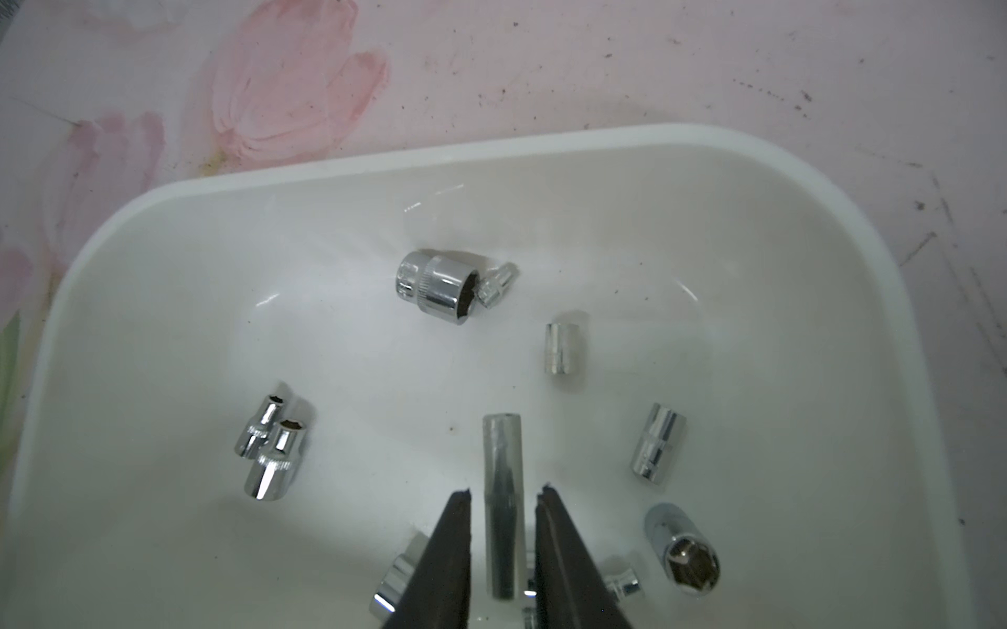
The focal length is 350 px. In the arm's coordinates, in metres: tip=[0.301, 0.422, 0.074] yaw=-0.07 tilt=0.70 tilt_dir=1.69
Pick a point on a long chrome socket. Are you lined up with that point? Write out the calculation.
Long chrome socket: pixel (501, 451)
Going straight down, the gripper lands at: (500, 509)
Offset right in the image ≈ 0.003 m
Offset up in the image ≈ 0.016 m
Image right, in the arm's axes = (cos(yaw), sin(yaw)) = (cos(-0.07), sin(-0.07)) = (0.998, -0.070)
Image up, in the arm's axes = (-sin(yaw), cos(yaw)) = (0.070, 0.998)
Move = offset right * image right + offset up * image up = 0.003 * (0.998, -0.070) + 0.016 * (0.070, 0.998) = (0.004, 0.016) m
Target = tip + move = (0.301, 0.422) + (0.004, 0.016) = (0.305, 0.438) m
Length of the move = sqrt(0.004^2 + 0.016^2) = 0.016 m
Lined up (within 0.02 m)? 0.016 < 0.02, so yes
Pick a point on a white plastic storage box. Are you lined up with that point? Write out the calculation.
White plastic storage box: pixel (491, 145)
Going straight down, the gripper lands at: (500, 509)
Offset right in the image ≈ 0.000 m
Offset up in the image ≈ 0.092 m
Image right, in the arm's axes = (cos(yaw), sin(yaw)) = (cos(-0.07), sin(-0.07)) = (0.998, -0.070)
Image up, in the arm's axes = (-sin(yaw), cos(yaw)) = (0.070, 0.998)
Move = offset right * image right + offset up * image up = 0.000 * (0.998, -0.070) + 0.092 * (0.070, 0.998) = (0.006, 0.092) m
Target = tip + move = (0.301, 0.422) + (0.006, 0.092) = (0.307, 0.514) m
Length of the move = sqrt(0.006^2 + 0.092^2) = 0.092 m
Lined up (within 0.02 m)? 0.092 >= 0.02, so no
